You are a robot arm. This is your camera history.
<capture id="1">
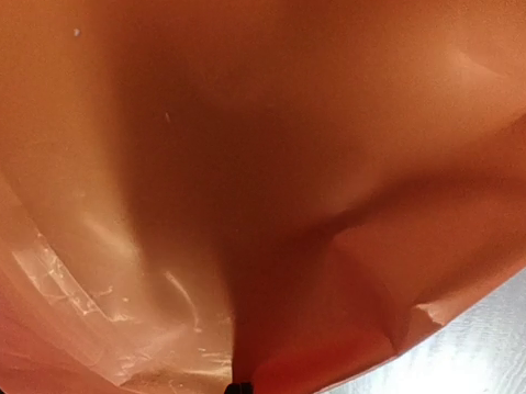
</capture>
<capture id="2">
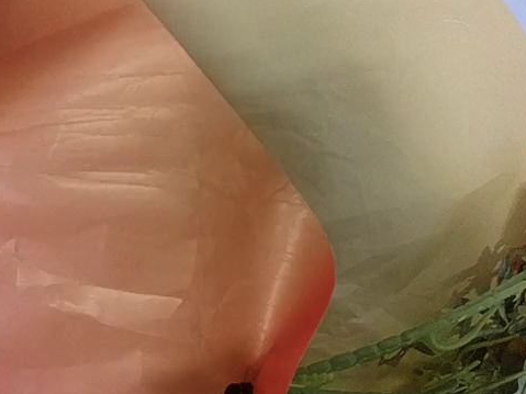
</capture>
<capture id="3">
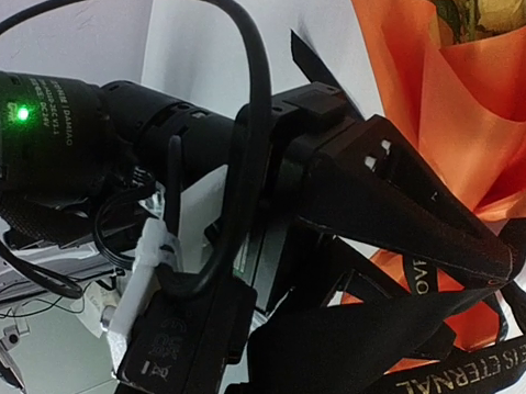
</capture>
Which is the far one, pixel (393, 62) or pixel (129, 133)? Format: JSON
{"estimate": "pixel (393, 62)"}
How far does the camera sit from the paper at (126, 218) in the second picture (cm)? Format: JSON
{"estimate_cm": 11.8}
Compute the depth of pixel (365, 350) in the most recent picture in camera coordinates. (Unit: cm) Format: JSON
{"estimate_cm": 10.7}
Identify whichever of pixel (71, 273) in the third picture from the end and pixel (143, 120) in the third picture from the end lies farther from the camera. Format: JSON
{"estimate": "pixel (71, 273) in the third picture from the end"}
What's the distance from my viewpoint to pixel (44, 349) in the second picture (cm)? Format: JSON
{"estimate_cm": 10.3}
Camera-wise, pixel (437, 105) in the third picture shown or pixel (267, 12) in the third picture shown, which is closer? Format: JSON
{"estimate": "pixel (437, 105) in the third picture shown"}
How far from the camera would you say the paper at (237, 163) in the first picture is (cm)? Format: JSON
{"estimate_cm": 6.8}
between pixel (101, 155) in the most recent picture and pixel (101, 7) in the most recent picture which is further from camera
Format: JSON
{"estimate": "pixel (101, 7) in the most recent picture"}
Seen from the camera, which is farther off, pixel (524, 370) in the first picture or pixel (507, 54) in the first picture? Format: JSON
{"estimate": "pixel (524, 370) in the first picture"}
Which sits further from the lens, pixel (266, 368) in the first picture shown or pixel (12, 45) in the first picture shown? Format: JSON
{"estimate": "pixel (266, 368) in the first picture shown"}
